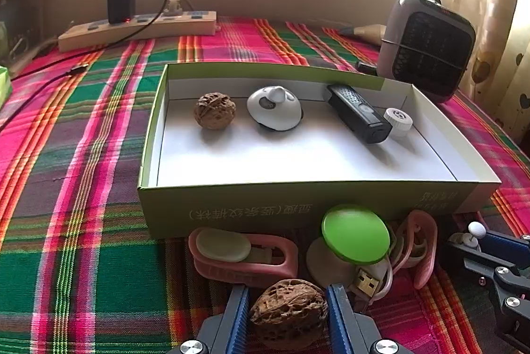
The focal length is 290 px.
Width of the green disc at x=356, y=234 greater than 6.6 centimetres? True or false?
false
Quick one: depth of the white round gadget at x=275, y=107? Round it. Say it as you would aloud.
twenty centimetres
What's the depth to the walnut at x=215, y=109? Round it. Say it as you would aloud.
eighteen centimetres
